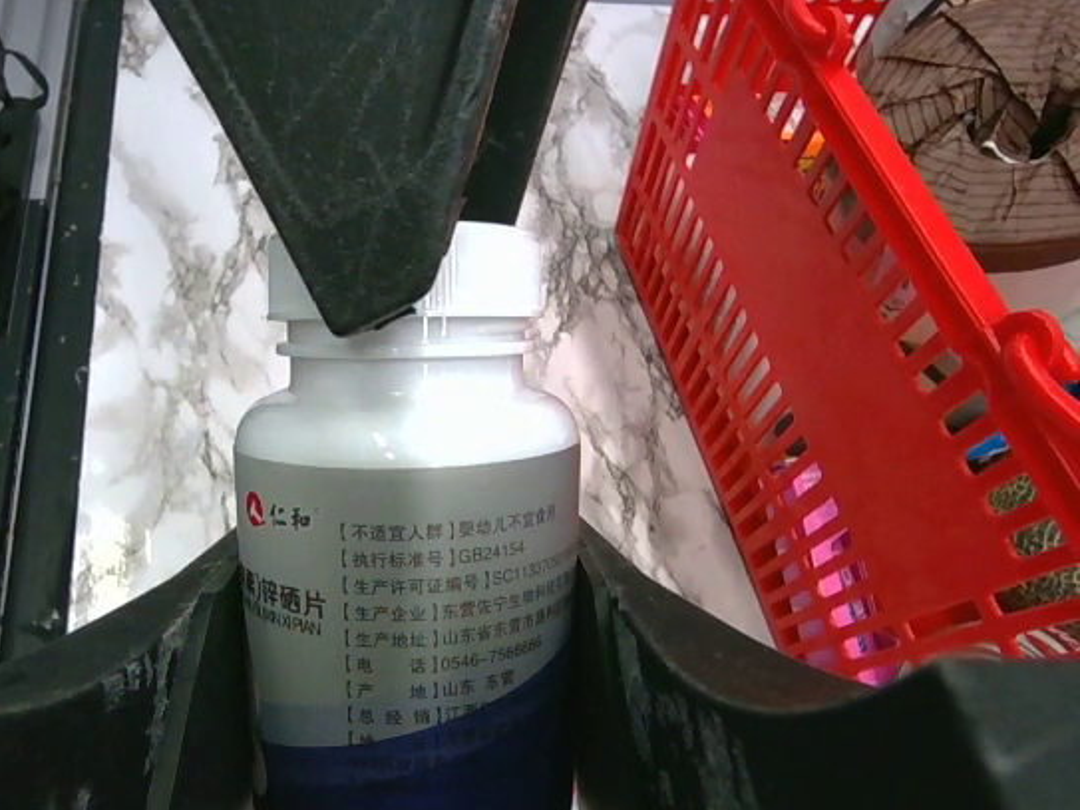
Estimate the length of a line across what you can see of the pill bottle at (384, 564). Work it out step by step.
Physical size ≈ 4.6 cm
Endpoints: (243, 564), (573, 564)
Size in pixels = 573 − 243 = 330 px
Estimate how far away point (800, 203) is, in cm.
33.5
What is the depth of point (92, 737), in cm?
6.9
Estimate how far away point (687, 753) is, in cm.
6.6
